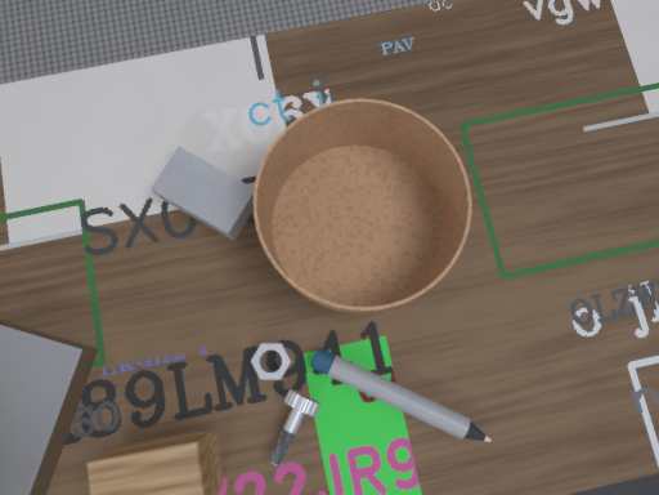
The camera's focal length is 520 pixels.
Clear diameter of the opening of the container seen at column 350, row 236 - 10 centimeters
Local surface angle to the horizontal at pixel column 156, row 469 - 0°
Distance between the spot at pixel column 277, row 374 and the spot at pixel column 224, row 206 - 10 centimeters
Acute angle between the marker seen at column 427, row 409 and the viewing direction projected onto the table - 67°
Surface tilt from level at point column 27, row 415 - 0°
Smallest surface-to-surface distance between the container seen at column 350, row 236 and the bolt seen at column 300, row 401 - 5 centimeters
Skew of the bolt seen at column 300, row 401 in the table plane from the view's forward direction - 23°
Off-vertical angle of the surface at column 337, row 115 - 1°
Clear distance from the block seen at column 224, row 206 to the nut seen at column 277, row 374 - 6 centimeters
